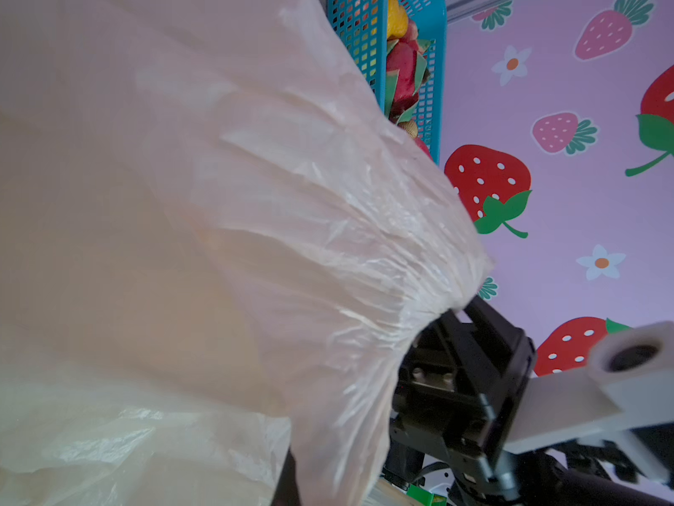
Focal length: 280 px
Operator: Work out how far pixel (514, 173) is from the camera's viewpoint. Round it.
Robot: It's 0.63 m away.
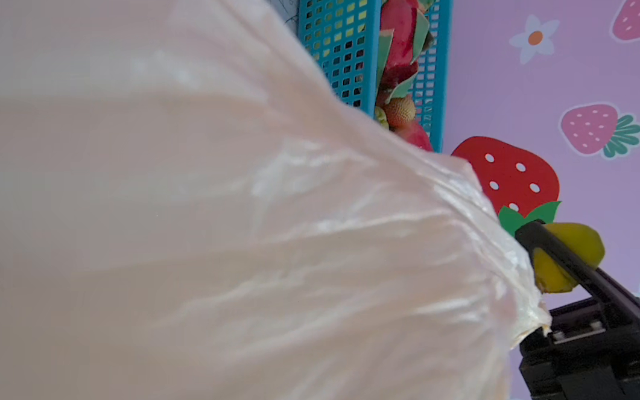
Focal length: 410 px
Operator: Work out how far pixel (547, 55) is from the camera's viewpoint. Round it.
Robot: It's 0.68 m away.
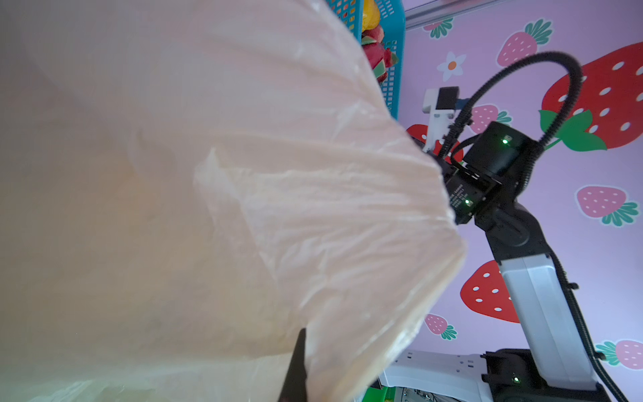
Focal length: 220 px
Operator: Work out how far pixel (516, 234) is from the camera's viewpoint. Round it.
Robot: It's 0.29 m away.
